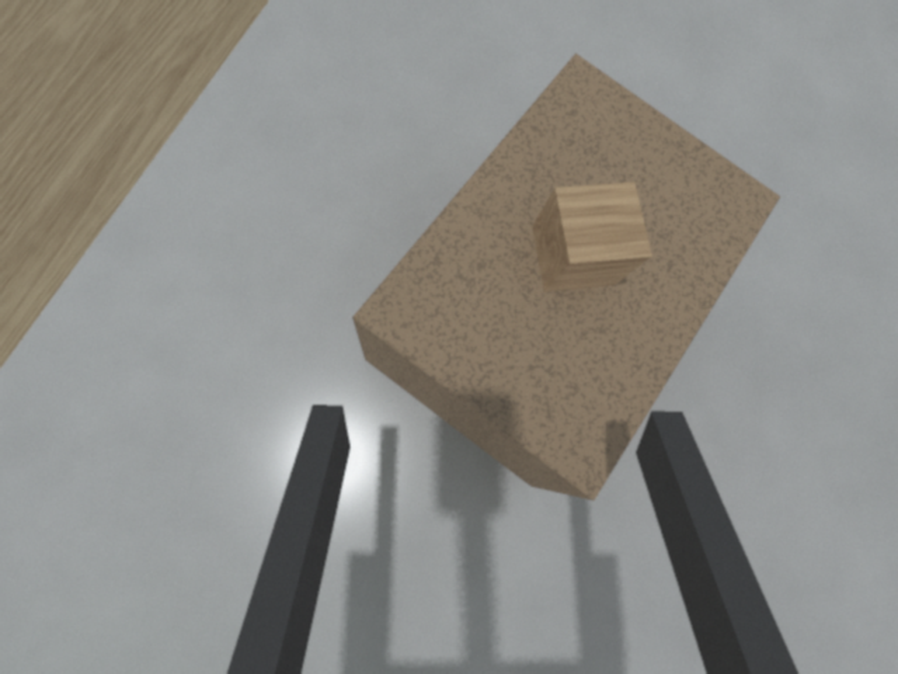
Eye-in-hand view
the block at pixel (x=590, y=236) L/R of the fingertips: Right.
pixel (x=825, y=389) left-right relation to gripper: Right.
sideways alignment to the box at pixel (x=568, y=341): Right: 30 millimetres.
